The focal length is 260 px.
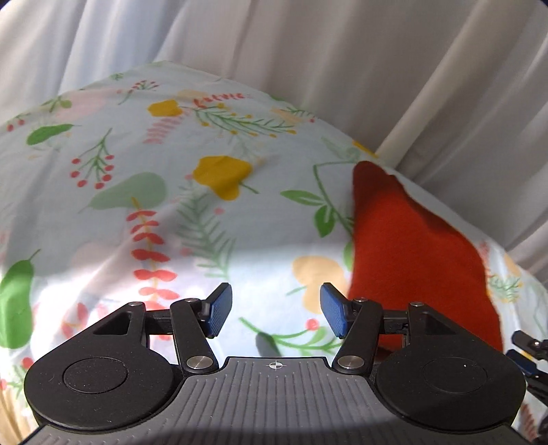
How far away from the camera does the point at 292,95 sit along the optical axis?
0.518 meters

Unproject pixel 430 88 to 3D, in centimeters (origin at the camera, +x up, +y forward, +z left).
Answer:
(26.3, 36.6, -28.9)

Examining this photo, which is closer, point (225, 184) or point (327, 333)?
point (327, 333)

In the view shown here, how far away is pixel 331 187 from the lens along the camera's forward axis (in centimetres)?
36.5

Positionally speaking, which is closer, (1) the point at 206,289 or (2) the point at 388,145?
(1) the point at 206,289

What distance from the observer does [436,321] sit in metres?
0.078

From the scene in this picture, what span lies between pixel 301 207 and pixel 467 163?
438 millimetres

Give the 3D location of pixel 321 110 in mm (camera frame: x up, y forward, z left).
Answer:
(253, 508, -96)

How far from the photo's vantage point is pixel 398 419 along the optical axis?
41 mm

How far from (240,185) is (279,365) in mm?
265

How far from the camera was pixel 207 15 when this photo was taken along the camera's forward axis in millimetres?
435

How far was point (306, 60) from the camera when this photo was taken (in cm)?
45.6

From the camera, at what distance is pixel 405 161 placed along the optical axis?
0.521 metres

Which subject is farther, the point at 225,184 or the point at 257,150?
the point at 257,150

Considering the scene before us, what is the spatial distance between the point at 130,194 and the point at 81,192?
0.062 m

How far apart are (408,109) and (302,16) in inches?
11.27

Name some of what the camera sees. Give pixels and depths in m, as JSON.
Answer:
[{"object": "floral sheet", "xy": [144, 178], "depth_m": 0.268}, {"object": "small red fleece garment", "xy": [414, 253], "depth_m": 0.233}]

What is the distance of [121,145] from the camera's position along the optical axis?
0.291m
